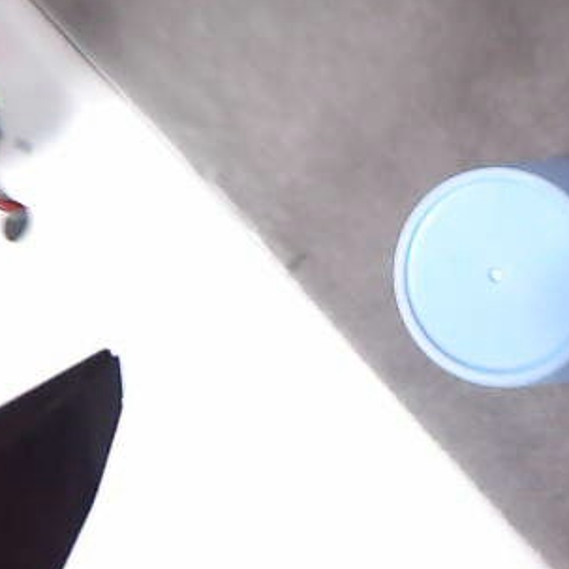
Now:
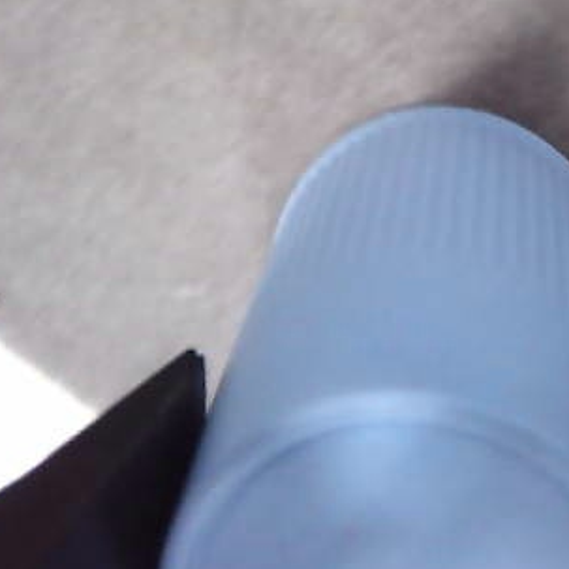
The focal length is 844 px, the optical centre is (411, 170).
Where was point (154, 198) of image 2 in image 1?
[400, 202]
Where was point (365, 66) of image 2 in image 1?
[529, 132]
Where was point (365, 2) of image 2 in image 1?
[532, 97]
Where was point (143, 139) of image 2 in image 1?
[400, 168]
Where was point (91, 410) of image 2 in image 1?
[341, 332]
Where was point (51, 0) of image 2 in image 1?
[365, 90]
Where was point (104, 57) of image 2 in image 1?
[386, 121]
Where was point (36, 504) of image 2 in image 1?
on the gripper
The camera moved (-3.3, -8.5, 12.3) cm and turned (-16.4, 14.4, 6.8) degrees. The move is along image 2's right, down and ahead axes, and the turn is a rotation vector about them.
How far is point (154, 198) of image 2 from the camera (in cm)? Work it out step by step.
Same point in image 1: (400, 202)
Lens distortion: small
Without the rotation = (400, 202) rotated by (16.4, -14.4, -6.8) degrees = (167, -34)
Shift in y = -34 − 198 = -232 px
Pixels from centre = -34 − 170 = -204 px
Depth = (focal length × move down − pixels from centre × move ahead) ÷ shift = (844 × (-8.5) − (-204) × 12.3) ÷ (-232) = (-7174 − (-2509.2)) ÷ (-232) = -4664.8 ÷ (-232) = 20.1 cm
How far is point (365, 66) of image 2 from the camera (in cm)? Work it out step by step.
Same point in image 1: (529, 132)
Lens distortion: small
Without the rotation = (529, 132) rotated by (16.4, -14.4, -6.8) degrees = (295, -122)
Shift in y = -122 − 66 = -188 px
Pixels from centre = -122 − 170 = -292 px
Depth = (focal length × move down − pixels from centre × move ahead) ÷ shift = (844 × (-8.5) − (-292) × 12.3) ÷ (-188) = (-7174 − (-3591.6)) ÷ (-188) = -3582.4 ÷ (-188) = 19.1 cm
